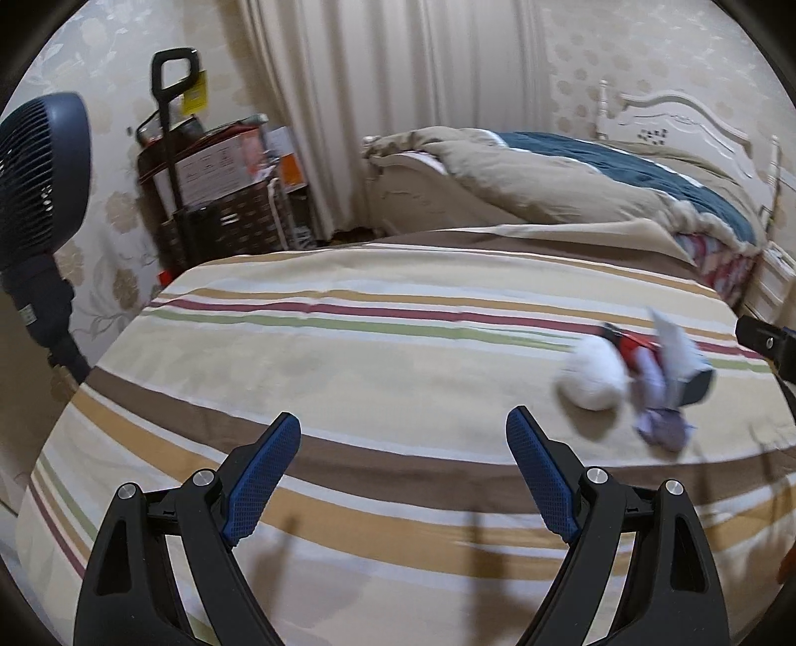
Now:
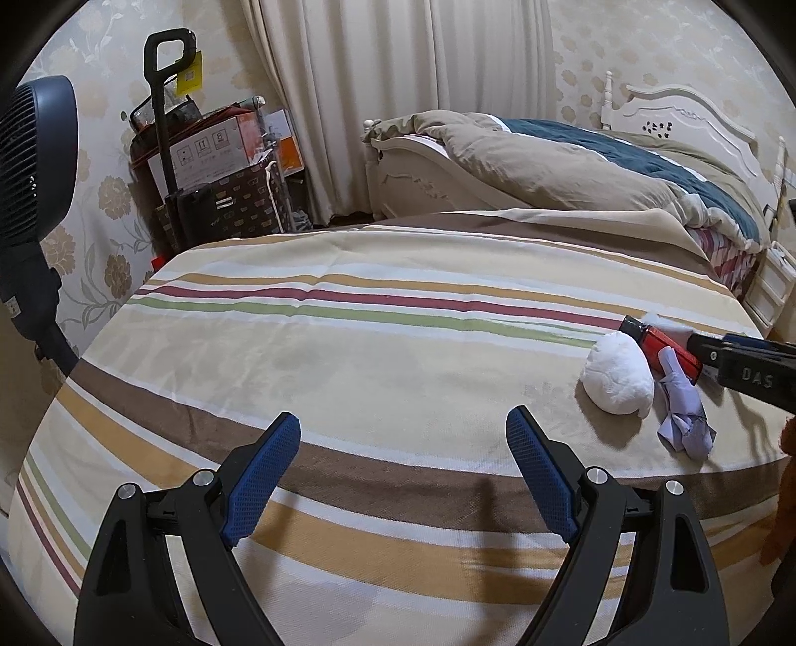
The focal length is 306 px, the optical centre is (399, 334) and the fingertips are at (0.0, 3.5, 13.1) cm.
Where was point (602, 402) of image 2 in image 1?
[578, 399]
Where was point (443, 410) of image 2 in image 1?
[432, 407]
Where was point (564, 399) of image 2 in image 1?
[542, 397]
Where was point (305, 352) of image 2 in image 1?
[311, 359]
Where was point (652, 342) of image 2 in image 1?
[629, 343]
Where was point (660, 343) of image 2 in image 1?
[636, 344]
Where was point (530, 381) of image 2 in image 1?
[511, 381]
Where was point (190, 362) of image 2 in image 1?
[204, 368]
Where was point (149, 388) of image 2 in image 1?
[166, 392]
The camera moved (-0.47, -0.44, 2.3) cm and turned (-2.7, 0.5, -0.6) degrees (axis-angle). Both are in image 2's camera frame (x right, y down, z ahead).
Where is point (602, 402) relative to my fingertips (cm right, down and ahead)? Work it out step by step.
In image 1: (578, 399)
Lens distortion: too large to triangulate
Estimated depth ~ 13.3 cm
Right of the camera ~ 10.7 cm
Down from the camera ~ 3.6 cm
Offset = (right, down, depth) - fingertips = (10.7, 3.6, 13.3) - (0.0, 3.5, 13.1) = (10.7, 0.1, 0.2) cm
Would closing now pinch that exact spot? no
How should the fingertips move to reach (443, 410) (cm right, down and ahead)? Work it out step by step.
In image 1: (432, 407)
Lens distortion: small
Corrected for the turn = (432, 407) rotated by (2.7, -0.5, 0.6) degrees = (428, 392)
Shift in y = 392 - 410 = -18 px
Pixels from centre = 392 - 334 = 58 px
Depth = (focal length * move down - pixels from centre * move ahead) / shift = (306 * (-0.44) - 58 * 2.3) / (-18) = (-134.64 - 133.4) / (-18) = -268.04 / (-18) = 14.9 cm
Right of the camera = (x - centre x) * depth / focal length = (443 - 399) * 14.9 / 306 = 2.1 cm
Down from the camera = (y - centre y) * depth / focal length = (410 - 334) * 14.9 / 306 = 3.7 cm
Offset = (right, down, depth) - fingertips = (2.1, 3.7, 14.9) - (0.0, 3.5, 13.1) = (2.1, 0.2, 1.8) cm
Would closing now pinch that exact spot? no
